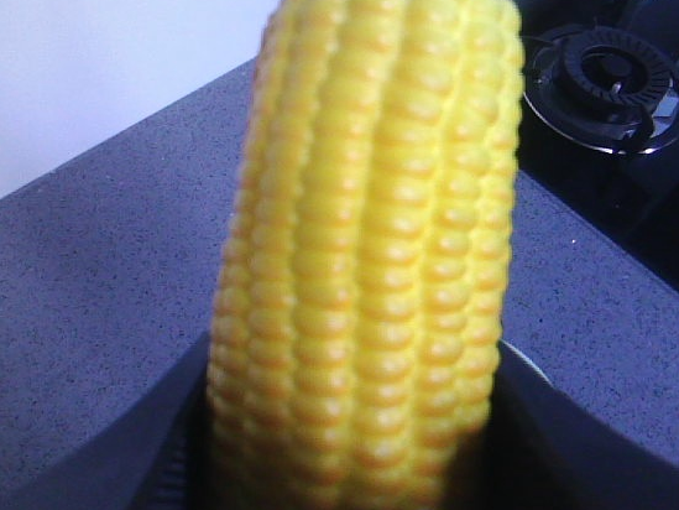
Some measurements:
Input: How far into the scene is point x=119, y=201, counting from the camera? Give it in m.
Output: 0.542
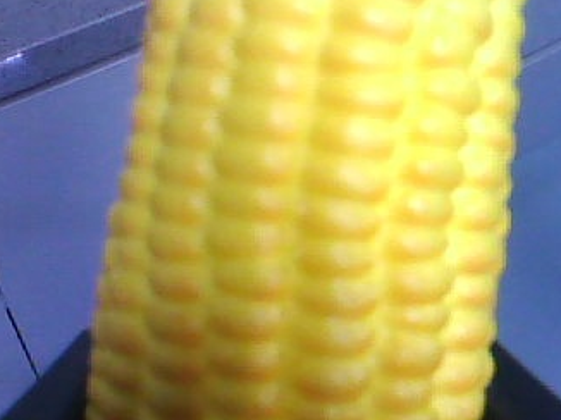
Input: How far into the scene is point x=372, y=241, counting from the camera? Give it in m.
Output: 0.086
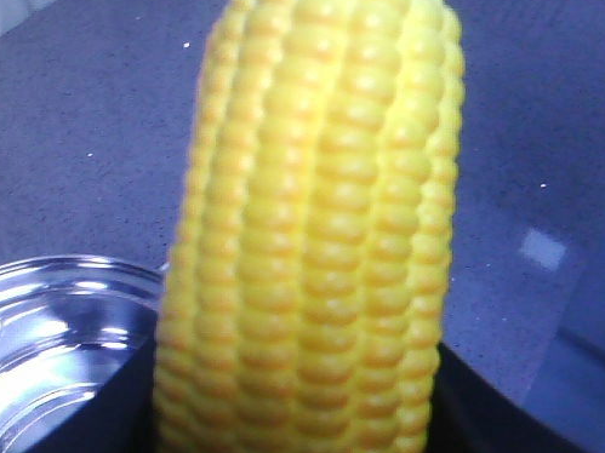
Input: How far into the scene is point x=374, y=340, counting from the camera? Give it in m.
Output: 0.088
